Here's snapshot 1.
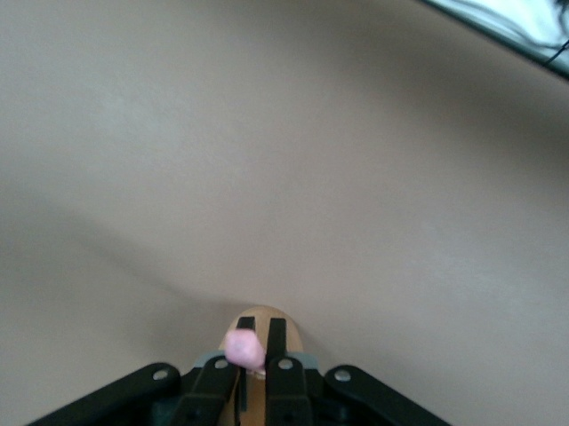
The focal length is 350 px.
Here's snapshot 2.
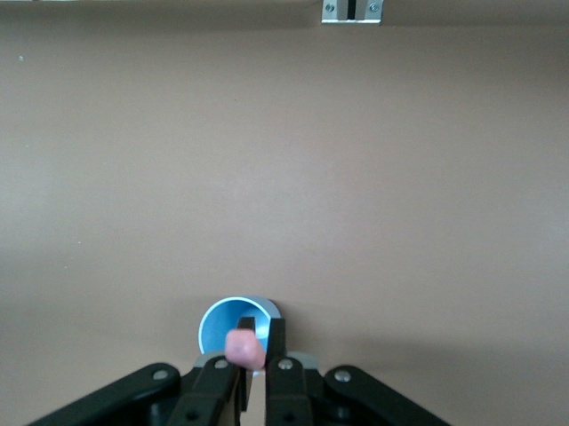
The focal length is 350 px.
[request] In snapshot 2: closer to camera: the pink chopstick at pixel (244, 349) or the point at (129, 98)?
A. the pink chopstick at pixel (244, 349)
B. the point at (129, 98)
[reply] A. the pink chopstick at pixel (244, 349)
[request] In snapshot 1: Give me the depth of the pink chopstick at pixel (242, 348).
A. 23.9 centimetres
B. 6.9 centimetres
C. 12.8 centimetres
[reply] C. 12.8 centimetres
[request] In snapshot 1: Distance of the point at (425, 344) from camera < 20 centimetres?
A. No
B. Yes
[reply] A. No
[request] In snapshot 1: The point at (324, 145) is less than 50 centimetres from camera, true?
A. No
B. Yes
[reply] B. Yes
